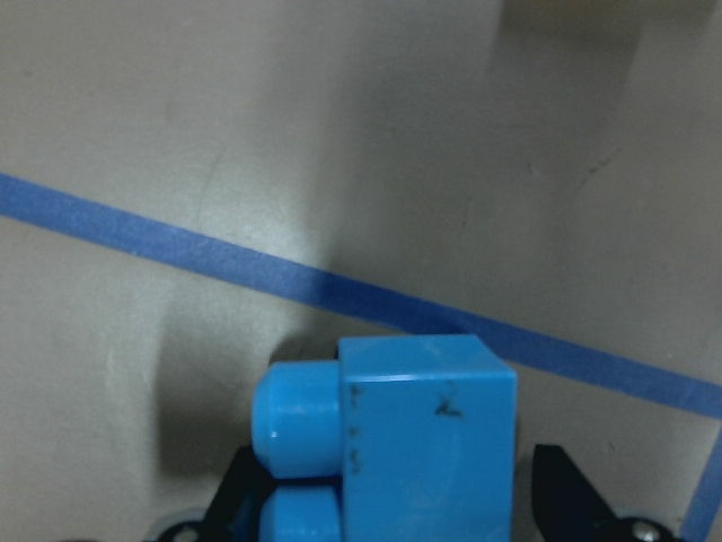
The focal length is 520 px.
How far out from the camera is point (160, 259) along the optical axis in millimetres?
134

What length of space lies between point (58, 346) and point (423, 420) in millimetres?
96

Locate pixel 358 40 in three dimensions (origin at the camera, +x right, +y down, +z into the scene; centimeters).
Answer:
(-0.1, -5.8, 13.0)

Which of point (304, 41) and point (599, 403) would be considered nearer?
point (304, 41)

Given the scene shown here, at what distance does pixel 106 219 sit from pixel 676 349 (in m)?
0.160

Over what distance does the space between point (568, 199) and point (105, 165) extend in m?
0.120

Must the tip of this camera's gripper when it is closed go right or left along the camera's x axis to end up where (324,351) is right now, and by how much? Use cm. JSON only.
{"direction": "left", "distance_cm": 2.3}

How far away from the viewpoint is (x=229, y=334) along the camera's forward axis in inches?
5.45

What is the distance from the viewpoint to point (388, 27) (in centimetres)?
13.0

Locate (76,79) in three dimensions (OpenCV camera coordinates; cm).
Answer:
(-6.9, -4.7, 12.6)

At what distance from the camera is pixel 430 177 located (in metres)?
0.137

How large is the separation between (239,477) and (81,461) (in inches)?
1.80

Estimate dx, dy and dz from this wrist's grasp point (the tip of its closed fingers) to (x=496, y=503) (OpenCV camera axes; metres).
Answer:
(0.016, -0.008, -0.049)

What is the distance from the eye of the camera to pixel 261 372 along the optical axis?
0.462ft

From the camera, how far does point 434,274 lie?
141mm

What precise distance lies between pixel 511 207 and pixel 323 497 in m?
0.087

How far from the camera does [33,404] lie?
0.137 m

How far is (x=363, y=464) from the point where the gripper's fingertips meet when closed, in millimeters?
56

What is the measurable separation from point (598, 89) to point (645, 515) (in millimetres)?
123

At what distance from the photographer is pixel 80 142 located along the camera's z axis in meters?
0.128

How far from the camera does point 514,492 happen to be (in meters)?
0.153

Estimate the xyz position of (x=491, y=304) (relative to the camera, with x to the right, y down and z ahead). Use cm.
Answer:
(3.5, 0.9, 14.4)
